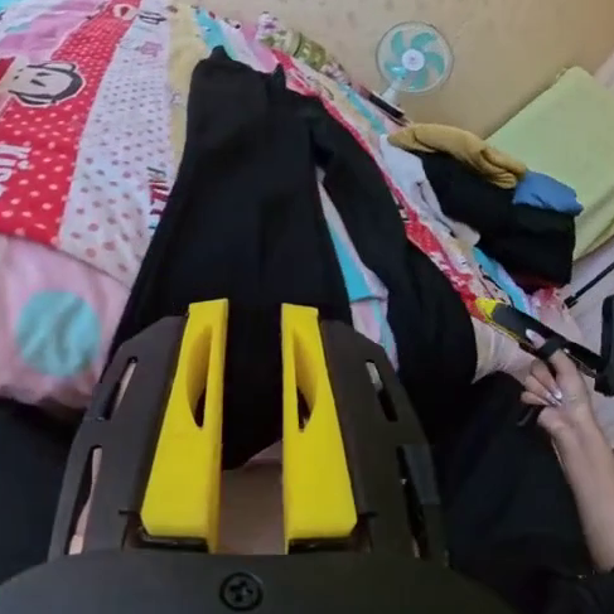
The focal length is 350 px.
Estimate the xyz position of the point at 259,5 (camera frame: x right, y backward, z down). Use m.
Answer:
(-0.191, -1.436, -1.543)

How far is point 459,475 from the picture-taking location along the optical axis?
0.520 m

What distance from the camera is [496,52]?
6.328 ft

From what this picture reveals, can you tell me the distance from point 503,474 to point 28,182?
29.71 inches

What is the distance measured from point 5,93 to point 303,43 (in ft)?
5.246

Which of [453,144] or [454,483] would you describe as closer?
[454,483]

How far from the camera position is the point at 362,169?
2.294 ft

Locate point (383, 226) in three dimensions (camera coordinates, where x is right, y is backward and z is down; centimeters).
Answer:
(13.5, -61.0, -14.0)

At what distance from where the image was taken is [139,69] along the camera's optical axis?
22.98 inches

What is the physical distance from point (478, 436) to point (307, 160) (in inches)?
22.12

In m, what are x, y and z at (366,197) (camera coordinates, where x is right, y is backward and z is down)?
(0.114, -0.653, -0.205)

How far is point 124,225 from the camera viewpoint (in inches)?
12.65

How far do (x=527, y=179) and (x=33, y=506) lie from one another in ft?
4.305

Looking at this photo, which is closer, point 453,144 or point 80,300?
point 80,300

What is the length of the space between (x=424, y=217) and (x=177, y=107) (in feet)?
2.175

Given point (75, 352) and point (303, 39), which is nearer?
point (75, 352)

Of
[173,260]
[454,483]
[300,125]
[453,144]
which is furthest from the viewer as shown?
[453,144]

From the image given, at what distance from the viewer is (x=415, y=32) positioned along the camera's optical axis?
154.5 cm

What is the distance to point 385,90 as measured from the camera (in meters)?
1.822

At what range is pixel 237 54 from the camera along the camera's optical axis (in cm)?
108.3

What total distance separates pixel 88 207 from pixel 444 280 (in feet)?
1.788

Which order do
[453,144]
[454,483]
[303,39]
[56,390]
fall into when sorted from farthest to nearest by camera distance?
[303,39]
[453,144]
[454,483]
[56,390]

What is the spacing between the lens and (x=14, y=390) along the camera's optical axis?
0.736 feet
